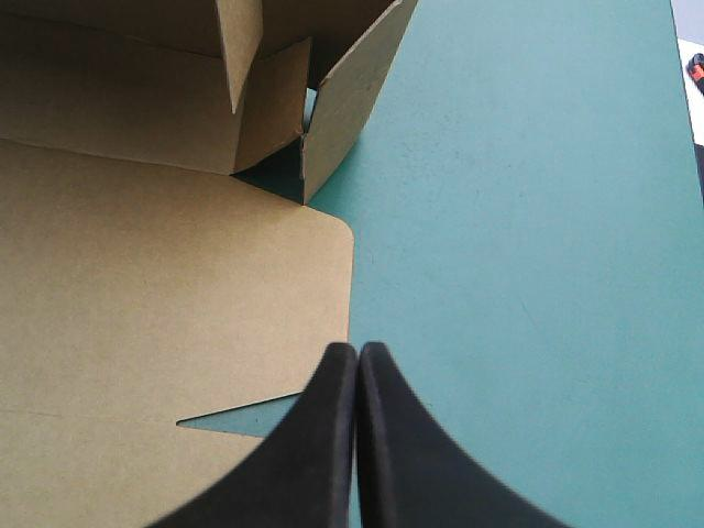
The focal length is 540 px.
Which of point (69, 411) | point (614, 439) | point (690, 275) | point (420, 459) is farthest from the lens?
point (690, 275)

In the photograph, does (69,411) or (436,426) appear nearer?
(436,426)

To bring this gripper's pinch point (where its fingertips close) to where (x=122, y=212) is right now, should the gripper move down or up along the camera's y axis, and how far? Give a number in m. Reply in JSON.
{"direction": "up", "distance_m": 0.050}

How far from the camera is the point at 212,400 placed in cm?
33.3

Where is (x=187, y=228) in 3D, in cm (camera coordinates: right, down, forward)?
(-11.4, -0.7, 37.9)

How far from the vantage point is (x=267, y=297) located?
1.216ft

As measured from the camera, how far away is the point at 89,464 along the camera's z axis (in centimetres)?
30.5

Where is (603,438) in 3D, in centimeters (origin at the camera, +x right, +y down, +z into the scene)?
(17.0, 13.5, 37.0)

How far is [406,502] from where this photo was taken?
6.4cm

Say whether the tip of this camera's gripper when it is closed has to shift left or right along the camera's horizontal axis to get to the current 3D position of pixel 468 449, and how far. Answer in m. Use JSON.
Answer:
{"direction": "right", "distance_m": 0.074}

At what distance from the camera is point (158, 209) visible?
38.1cm

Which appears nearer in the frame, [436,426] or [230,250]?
[436,426]

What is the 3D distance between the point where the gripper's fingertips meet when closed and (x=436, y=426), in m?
0.04

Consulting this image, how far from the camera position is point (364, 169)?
436 mm

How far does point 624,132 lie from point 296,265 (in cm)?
33.7

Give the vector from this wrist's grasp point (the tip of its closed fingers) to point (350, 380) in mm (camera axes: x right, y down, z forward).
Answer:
(-1, -6, -23)

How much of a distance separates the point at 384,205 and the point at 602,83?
275 millimetres

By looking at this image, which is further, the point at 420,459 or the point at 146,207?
the point at 146,207

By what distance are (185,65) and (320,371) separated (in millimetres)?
388

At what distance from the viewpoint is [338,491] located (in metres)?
0.07

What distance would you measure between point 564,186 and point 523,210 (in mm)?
51

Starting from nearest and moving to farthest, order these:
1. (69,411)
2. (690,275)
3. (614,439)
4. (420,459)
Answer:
(420,459) → (69,411) → (614,439) → (690,275)

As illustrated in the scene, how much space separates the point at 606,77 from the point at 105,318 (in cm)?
49.5

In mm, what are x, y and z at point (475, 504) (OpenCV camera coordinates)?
(15, 31, 64)

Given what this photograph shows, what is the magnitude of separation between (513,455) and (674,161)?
12.70 inches

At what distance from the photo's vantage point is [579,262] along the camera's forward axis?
431 mm

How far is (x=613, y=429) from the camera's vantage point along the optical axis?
0.37 m
